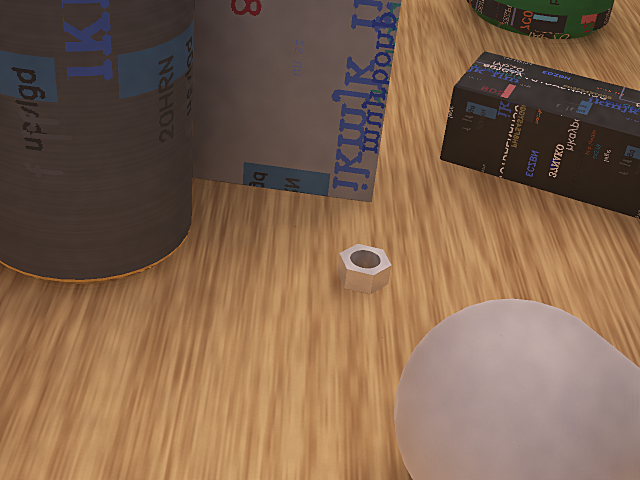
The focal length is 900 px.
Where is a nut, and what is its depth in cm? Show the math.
Pixel: (364, 268)
Edges: (338, 264), (389, 273)
Apparent span = √((389 − 338)² + (273 − 264)²) = 52 px
Actual span ≈ 1.8 cm
Distance from the camera = focal length × actual span ÷ apparent span = 900 × 1.8 ÷ 52 = 31.2 cm
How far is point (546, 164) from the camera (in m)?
0.37
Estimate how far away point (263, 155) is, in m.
0.35
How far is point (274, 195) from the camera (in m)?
0.35
